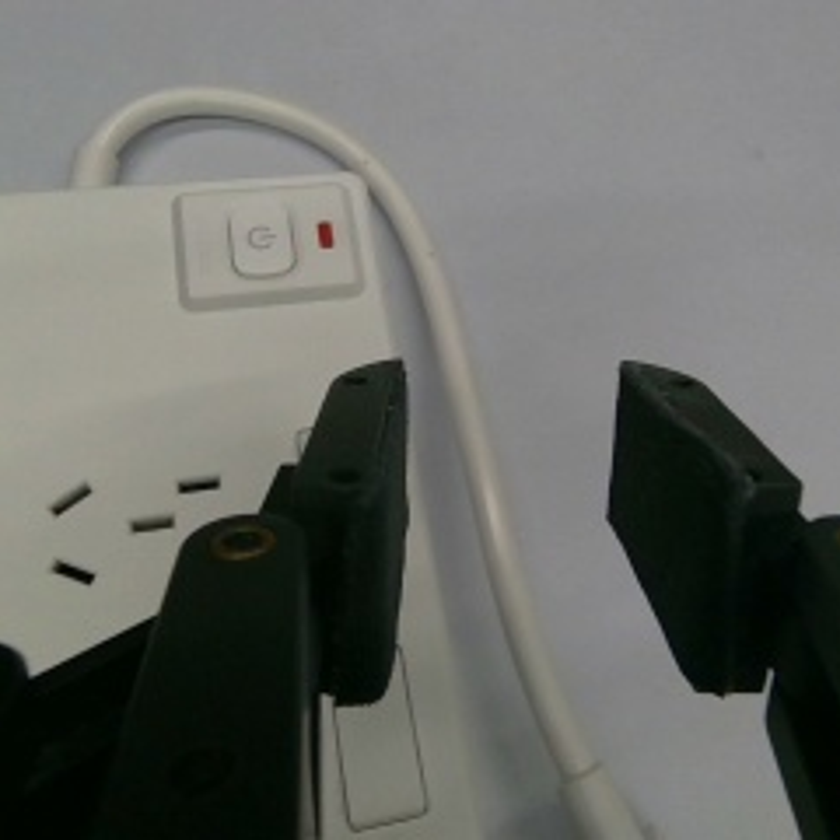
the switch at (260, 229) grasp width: 0.013 metres
